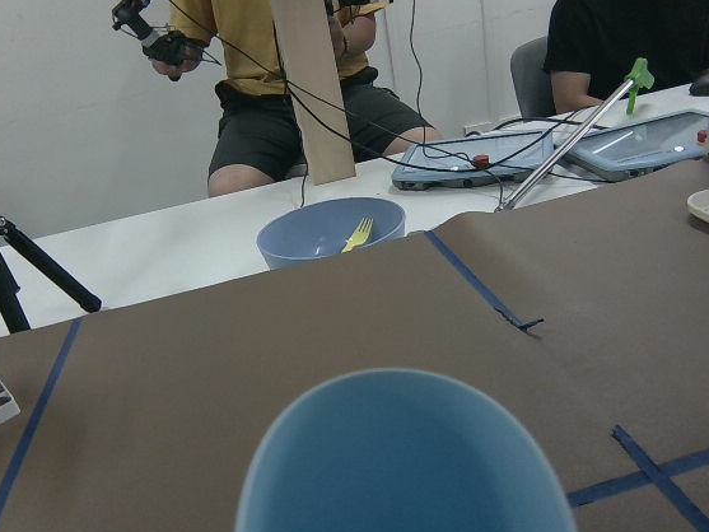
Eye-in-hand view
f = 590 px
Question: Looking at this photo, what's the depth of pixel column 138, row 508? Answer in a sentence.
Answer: The depth of pixel column 138, row 508 is 37.7 centimetres.

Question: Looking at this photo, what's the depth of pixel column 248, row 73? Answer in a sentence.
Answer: The depth of pixel column 248, row 73 is 156.6 centimetres.

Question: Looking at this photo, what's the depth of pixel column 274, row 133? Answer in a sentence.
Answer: The depth of pixel column 274, row 133 is 146.4 centimetres.

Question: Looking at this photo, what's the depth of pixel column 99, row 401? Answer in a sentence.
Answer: The depth of pixel column 99, row 401 is 49.1 centimetres.

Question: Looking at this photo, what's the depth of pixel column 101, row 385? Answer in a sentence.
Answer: The depth of pixel column 101, row 385 is 51.3 centimetres.

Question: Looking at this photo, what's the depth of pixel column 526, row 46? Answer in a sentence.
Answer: The depth of pixel column 526, row 46 is 166.3 centimetres.

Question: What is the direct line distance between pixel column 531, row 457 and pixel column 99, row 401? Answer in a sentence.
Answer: A string stretched from pixel column 531, row 457 to pixel column 99, row 401 would measure 41.4 centimetres.

